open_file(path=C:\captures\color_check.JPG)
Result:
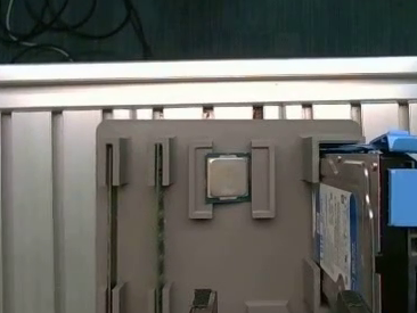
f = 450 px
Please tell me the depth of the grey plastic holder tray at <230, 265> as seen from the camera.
35.2 centimetres

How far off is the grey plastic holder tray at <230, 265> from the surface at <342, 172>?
13.4 centimetres

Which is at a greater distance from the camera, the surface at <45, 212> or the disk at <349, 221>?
The surface at <45, 212>

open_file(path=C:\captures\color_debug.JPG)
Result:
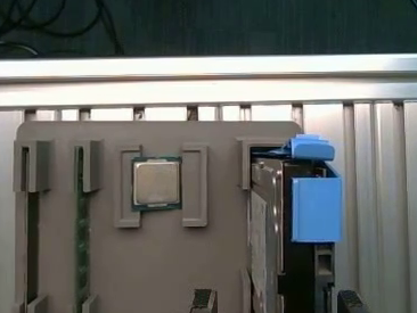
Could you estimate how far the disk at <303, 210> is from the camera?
18.0 centimetres

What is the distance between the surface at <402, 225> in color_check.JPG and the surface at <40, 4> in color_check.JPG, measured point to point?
124.8 centimetres

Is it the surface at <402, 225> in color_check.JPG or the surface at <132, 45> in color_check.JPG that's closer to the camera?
The surface at <402, 225> in color_check.JPG

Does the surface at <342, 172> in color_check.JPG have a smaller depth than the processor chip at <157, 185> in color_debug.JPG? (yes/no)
Yes

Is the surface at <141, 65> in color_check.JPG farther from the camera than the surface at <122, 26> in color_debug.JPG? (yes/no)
No

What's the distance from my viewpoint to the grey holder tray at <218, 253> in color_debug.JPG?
33.1 centimetres

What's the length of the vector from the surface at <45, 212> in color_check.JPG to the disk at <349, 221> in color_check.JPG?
23.9 centimetres

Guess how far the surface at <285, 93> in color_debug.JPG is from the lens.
34.0 centimetres

